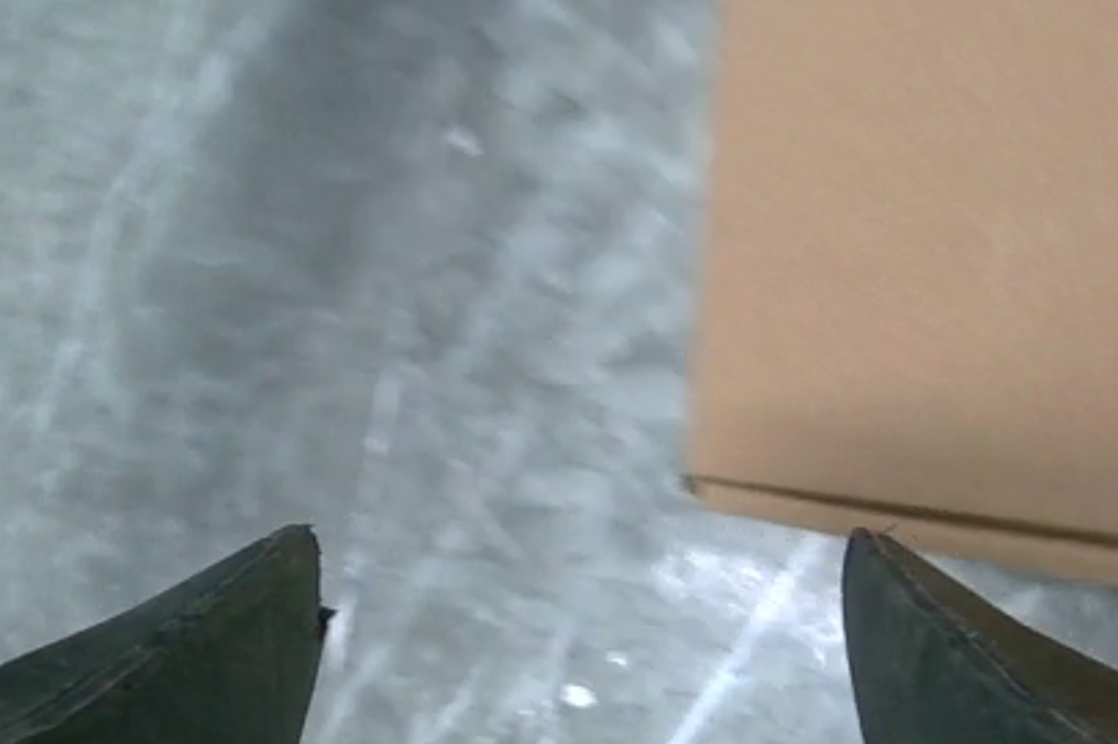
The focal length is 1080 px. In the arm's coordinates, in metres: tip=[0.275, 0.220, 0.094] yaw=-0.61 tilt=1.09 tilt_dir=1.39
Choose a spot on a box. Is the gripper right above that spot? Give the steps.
Box: pixel (1094, 229)
Spot straight below the gripper: (842, 539)
Offset right in the picture: about 0.048 m
Offset up in the picture: about 0.053 m
Picture right, in the arm's axes = (cos(yaw), sin(yaw)) = (cos(-0.61), sin(-0.61)) = (0.820, -0.573)
Picture up, in the arm's axes = (-sin(yaw), cos(yaw)) = (0.573, 0.820)
Move = offset right * picture right + offset up * picture up = 0.048 * (0.820, -0.573) + 0.053 * (0.573, 0.820) = (0.070, 0.016) m
Goal = tip + move = (0.275, 0.220) + (0.070, 0.016) = (0.345, 0.236) m
Length of the move = sqrt(0.070^2 + 0.016^2) = 0.072 m
Lined up (within 0.02 m)? 0.072 >= 0.02, so no
